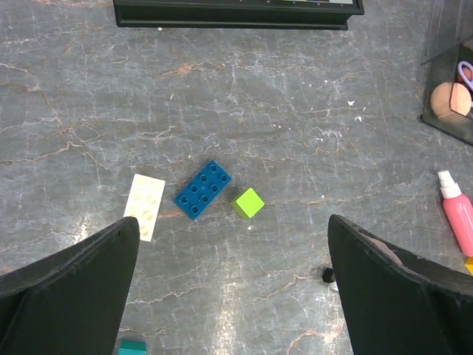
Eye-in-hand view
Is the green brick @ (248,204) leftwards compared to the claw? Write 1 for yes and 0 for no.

0

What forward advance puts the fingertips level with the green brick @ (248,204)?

12.8 centimetres.

